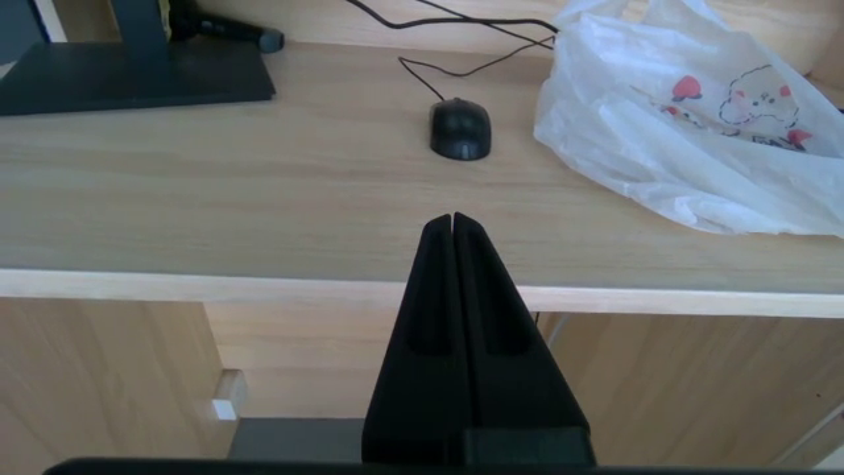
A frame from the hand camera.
Which way along the image's horizontal axis does the monitor stand near column 139, row 73 need to go to meet the black mouse near column 462, row 127? Reply with left or right.

Right.

Is the black mouse near column 462, row 127 narrow enough to fit between fingers with a 0.03 m opening?

No.

Image question: is the bag near column 728, row 162 up or down from the monitor stand near column 139, row 73?

Down.

Keeping the bag near column 728, row 162 where it is, which way must the black mouse near column 462, row 127 be moved to reach it, right or left?

Right.

Depth from the camera, the bag near column 728, row 162 as reference: is the monitor stand near column 139, row 73 closer or farther?

Farther.

